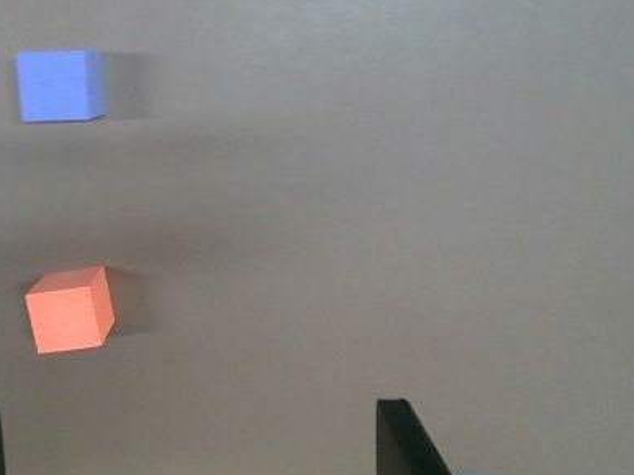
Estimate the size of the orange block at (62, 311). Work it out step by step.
Real size ≈ 7.5 cm
Opposite edges: (30, 317), (109, 304)
Size in the image = √((109 − 30)² + (317 − 304)²) = 80 px
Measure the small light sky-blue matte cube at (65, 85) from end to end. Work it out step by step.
Real size ≈ 7.2 cm
Opposite edges: (19, 87), (102, 84)
Size in the image = √((102 − 19)² + (87 − 84)²) = 83 px
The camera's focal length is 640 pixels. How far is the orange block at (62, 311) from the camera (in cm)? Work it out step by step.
Depth = focal length × real size / size in the image = 640 × 7.5 / 80 = 60.0 cm
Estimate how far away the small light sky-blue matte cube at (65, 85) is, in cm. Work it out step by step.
Depth = focal length × real size / size in the image = 640 × 7.2 / 83 = 55.5 cm
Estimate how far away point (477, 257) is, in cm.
62.8
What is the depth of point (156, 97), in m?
0.60
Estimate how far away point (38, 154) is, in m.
0.62
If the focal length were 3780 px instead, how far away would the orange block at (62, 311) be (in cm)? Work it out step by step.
Depth = focal length × real size / size in the image = 3780 × 7.5 / 80 = 354.4 cm
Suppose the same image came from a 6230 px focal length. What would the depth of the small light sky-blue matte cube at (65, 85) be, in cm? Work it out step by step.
Depth = focal length × real size / size in the image = 6230 × 7.2 / 83 = 540.4 cm
